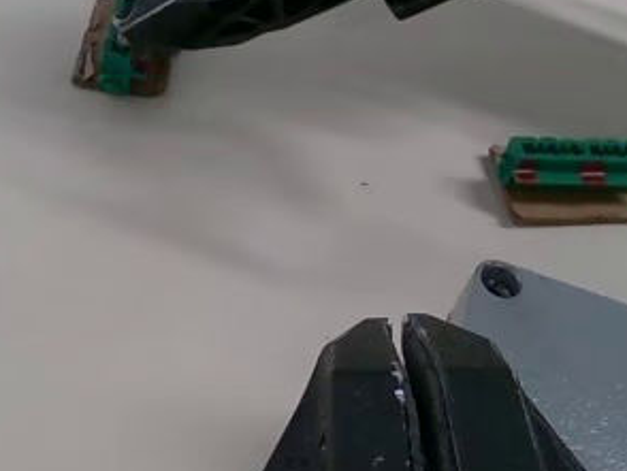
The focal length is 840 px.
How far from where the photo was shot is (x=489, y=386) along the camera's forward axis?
0.07m

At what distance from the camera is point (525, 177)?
23.9 centimetres

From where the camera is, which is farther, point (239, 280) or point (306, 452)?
point (239, 280)

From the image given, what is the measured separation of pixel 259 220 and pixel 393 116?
0.07 metres

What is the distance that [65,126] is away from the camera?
0.24m

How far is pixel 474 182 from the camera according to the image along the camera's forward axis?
25.3cm

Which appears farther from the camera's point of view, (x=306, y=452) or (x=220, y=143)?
(x=220, y=143)

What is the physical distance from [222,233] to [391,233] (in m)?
0.05

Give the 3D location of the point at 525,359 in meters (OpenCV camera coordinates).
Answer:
(0.036, 0.021, 0.142)

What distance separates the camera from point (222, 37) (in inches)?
8.36

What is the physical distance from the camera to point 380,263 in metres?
0.23

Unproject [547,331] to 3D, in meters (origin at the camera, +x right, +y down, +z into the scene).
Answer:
(0.041, 0.017, 0.147)

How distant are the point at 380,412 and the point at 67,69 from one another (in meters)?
0.21

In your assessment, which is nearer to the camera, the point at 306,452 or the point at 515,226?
the point at 306,452

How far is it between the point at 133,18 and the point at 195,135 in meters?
0.04

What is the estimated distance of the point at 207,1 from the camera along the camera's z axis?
20.1cm

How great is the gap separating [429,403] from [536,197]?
18.2 cm

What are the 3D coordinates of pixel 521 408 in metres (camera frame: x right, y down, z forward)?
(0.018, 0.015, 0.071)

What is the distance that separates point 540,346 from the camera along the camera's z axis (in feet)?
0.47

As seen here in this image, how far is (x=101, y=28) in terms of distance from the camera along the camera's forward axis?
0.25 m

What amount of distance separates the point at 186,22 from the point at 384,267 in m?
0.08
